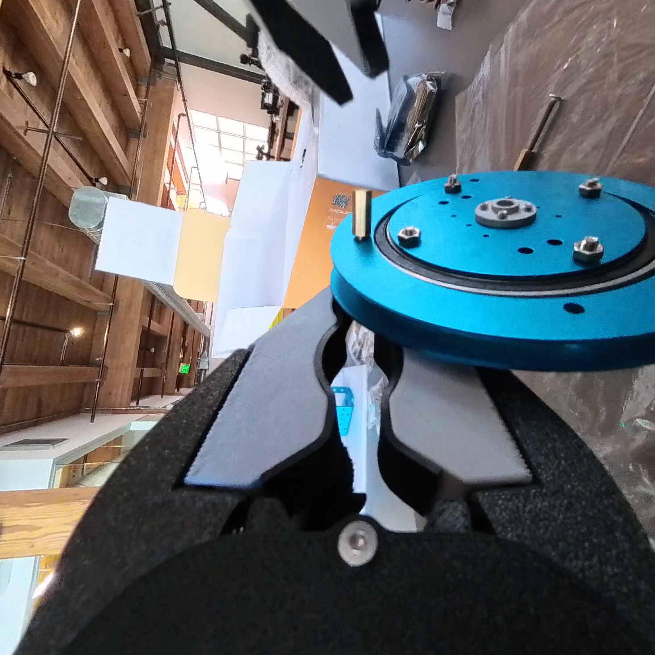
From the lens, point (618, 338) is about 66 mm away.
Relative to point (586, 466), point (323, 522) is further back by 189 mm.
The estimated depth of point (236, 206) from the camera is 847 mm.
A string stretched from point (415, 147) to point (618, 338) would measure 281 mm.
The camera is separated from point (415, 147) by 297 mm.
